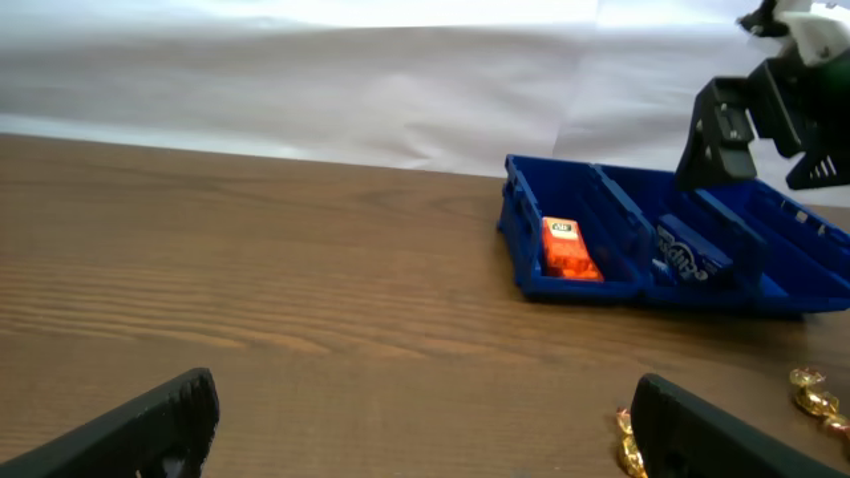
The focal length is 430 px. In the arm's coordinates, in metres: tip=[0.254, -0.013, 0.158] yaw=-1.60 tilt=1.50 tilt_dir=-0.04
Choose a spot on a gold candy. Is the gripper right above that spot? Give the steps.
Gold candy: at (806, 377)
Spot straight below the gripper: below the picture
Gap right in the picture: about 0.310 m
Gap up in the picture: about 0.183 m
Picture right, in the arm's axes = (cos(yaw), sin(yaw)) = (cos(-1.60), sin(-1.60)) = (-0.029, -1.000)
Picture up, in the arm's axes = (-sin(yaw), cos(yaw)) = (1.000, -0.029)
Move = gap right * picture right + gap up * picture up = 0.310 * (-0.029, -1.000) + 0.183 * (1.000, -0.029) = (0.174, -0.315) m
New position = tip + move = (0.254, -0.013) + (0.174, -0.315) = (0.428, -0.328) m
Distance to move = sqrt(0.174^2 + (-0.315)^2) = 0.360 m
Lined up (within 0.02 m)? 0.360 >= 0.02, so no
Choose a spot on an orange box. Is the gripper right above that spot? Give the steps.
Orange box: at (571, 264)
Spot straight below the gripper: below the picture
Gap right in the picture: about 0.140 m
Gap up in the picture: about 0.267 m
Picture right, in the arm's axes = (cos(yaw), sin(yaw)) = (cos(-1.60), sin(-1.60)) = (-0.029, -1.000)
Picture up, in the arm's axes = (-sin(yaw), cos(yaw)) = (1.000, -0.029)
Move = gap right * picture right + gap up * picture up = 0.140 * (-0.029, -1.000) + 0.267 * (1.000, -0.029) = (0.263, -0.148) m
New position = tip + move = (0.254, -0.013) + (0.263, -0.148) = (0.517, -0.161) m
Distance to move = sqrt(0.263^2 + (-0.148)^2) = 0.302 m
Lined up (within 0.02 m)? 0.302 >= 0.02, so no
